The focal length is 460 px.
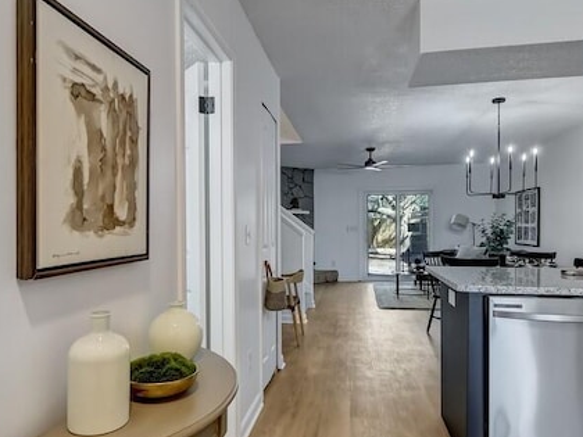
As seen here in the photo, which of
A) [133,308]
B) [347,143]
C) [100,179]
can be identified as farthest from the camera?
[347,143]

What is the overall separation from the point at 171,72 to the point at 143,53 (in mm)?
219

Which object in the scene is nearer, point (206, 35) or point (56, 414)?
point (56, 414)

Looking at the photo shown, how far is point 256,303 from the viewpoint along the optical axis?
3057 mm

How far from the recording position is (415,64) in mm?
2841

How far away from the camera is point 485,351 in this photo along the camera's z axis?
2332 millimetres

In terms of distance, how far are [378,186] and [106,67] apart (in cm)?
951

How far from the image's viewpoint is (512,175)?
29.0 ft

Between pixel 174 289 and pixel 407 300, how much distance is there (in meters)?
6.49

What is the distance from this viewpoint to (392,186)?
33.9ft

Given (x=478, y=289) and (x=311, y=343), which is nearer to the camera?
(x=478, y=289)

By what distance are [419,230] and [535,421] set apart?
823cm

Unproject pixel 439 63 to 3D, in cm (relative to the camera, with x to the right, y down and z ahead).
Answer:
(87, -92, 276)

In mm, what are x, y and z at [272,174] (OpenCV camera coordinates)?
(-158, -366, 3780)

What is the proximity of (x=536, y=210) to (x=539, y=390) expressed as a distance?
19.7 feet

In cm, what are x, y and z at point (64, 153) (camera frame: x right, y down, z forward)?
(-51, -15, 101)

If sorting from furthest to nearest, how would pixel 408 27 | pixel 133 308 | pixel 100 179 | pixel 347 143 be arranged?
1. pixel 347 143
2. pixel 408 27
3. pixel 133 308
4. pixel 100 179

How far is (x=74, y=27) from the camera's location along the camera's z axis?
3.43 ft

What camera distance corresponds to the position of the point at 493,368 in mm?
2322

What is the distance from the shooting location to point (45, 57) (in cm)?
95

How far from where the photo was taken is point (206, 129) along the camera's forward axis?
2.47 metres

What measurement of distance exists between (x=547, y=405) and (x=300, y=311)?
3249mm

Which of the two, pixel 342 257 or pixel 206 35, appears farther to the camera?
pixel 342 257
